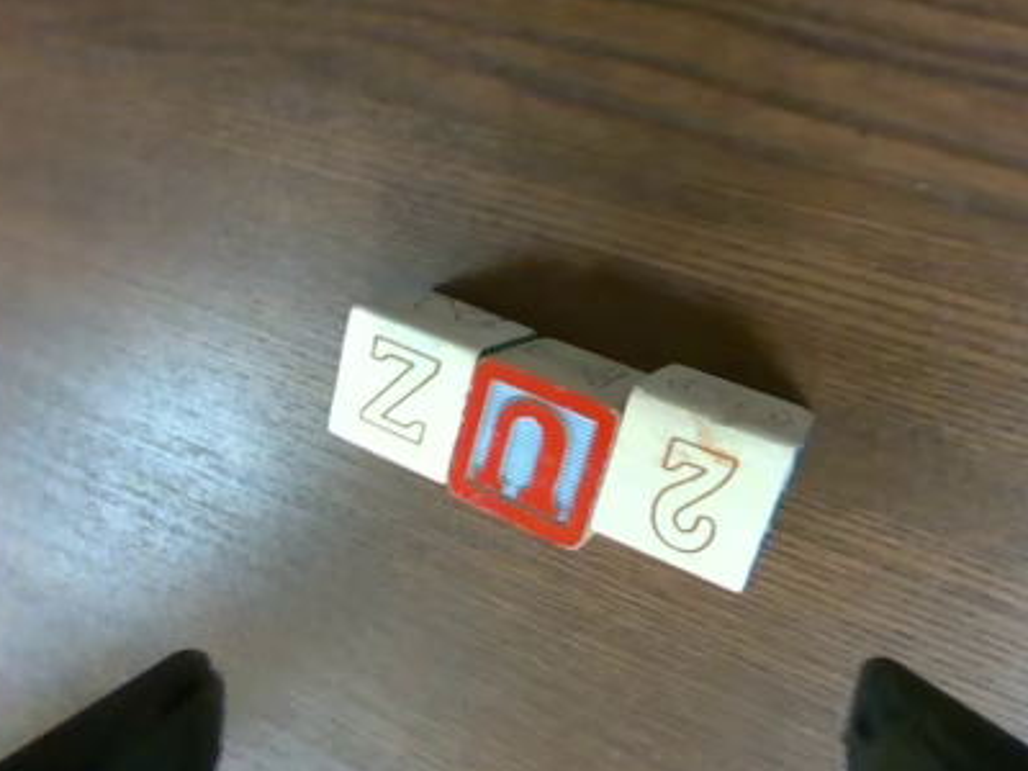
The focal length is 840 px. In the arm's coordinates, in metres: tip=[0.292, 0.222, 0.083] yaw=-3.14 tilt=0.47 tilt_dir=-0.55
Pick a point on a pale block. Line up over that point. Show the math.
Pale block: pixel (710, 438)
Spot straight below the gripper: (667, 527)
Gap right in the picture ≈ 0.007 m
Gap up in the picture ≈ 0.017 m
Picture right, in the arm's axes = (cos(yaw), sin(yaw)) = (cos(-3.14), sin(-3.14)) = (-1.000, -0.002)
Picture up, in the arm's axes = (-sin(yaw), cos(yaw)) = (0.002, -1.000)
Move = gap right · picture right + gap up · picture up = 0.007 · (-1.000, -0.002) + 0.017 · (0.002, -1.000) = (-0.007, -0.017) m
Goal = tip + move = (0.292, 0.222) + (-0.007, -0.017) = (0.285, 0.205) m
Length of the move = √((-0.007)² + (-0.017)²) = 0.018 m
Already lined up (within 0.02 m)? 0.018 < 0.02, so yes
